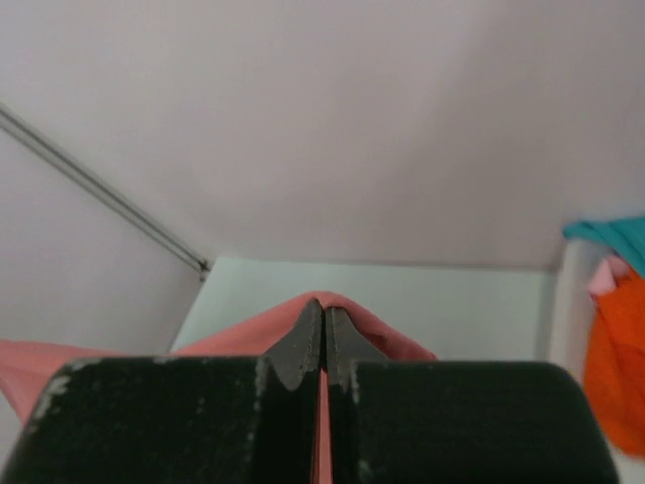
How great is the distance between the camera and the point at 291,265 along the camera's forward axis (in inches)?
32.90

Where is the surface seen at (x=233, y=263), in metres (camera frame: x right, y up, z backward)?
(-0.217, -0.038, -0.929)

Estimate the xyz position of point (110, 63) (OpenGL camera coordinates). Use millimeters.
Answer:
(-263, 225, -478)

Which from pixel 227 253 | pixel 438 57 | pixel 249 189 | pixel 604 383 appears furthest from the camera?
pixel 227 253

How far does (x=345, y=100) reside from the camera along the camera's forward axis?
0.41 meters

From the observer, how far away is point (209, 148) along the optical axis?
56.7 centimetres

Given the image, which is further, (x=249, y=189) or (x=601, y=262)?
(x=249, y=189)

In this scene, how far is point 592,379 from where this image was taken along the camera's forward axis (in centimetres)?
44.4

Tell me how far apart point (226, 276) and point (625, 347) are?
0.74m

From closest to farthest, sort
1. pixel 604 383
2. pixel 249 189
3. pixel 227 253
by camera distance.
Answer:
pixel 604 383 → pixel 249 189 → pixel 227 253

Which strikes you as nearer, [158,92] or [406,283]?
[158,92]

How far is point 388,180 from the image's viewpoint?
50.8cm

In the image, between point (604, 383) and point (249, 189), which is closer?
point (604, 383)

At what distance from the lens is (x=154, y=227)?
88.8 cm

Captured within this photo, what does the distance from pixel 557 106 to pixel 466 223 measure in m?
0.21

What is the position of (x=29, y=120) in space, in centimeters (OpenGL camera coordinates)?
(-49.7, 21.3, -65.9)

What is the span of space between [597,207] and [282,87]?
36.9cm

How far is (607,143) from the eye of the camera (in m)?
0.36

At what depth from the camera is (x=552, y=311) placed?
555 millimetres

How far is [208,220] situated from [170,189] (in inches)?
3.96

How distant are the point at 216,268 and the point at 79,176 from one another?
1.116 ft

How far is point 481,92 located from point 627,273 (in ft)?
0.95

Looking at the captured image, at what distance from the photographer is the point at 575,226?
47.3 centimetres
